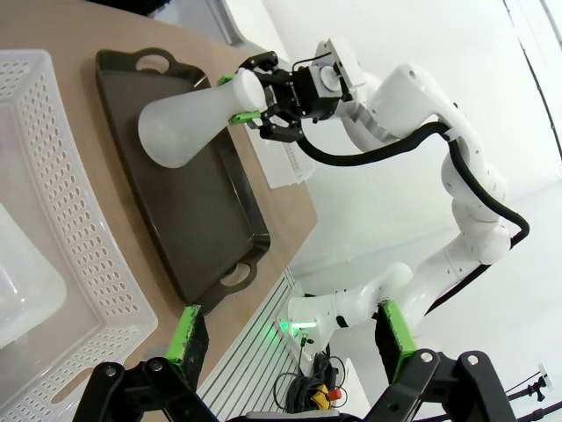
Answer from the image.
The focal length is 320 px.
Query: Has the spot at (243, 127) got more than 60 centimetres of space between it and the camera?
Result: Yes.
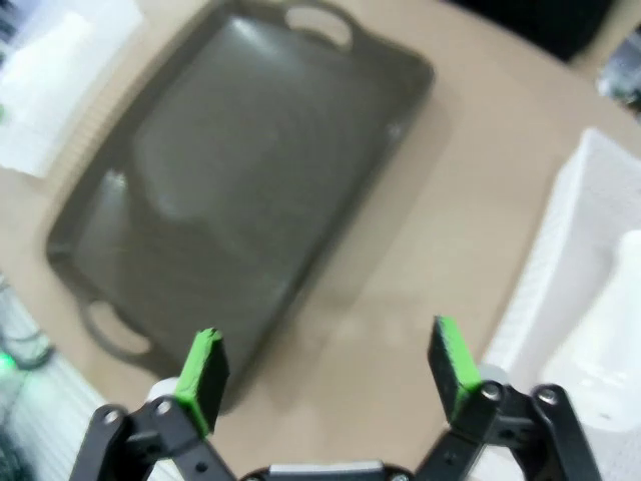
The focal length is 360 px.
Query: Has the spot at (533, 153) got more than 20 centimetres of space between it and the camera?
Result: Yes.
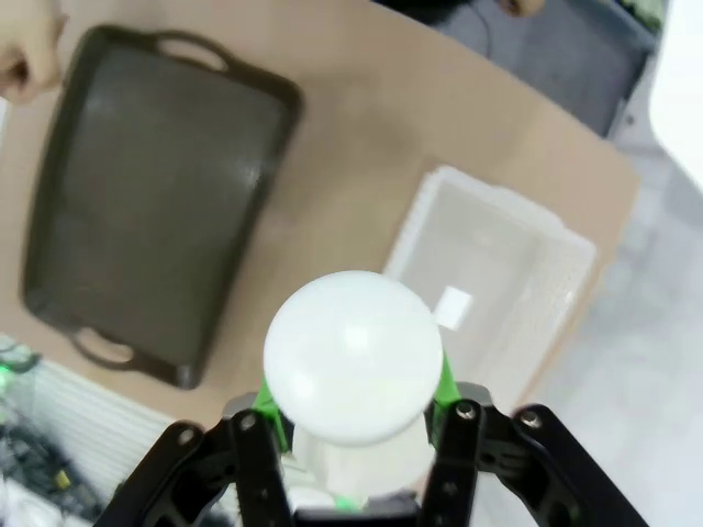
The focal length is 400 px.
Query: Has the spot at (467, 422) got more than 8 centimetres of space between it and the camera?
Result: Yes.
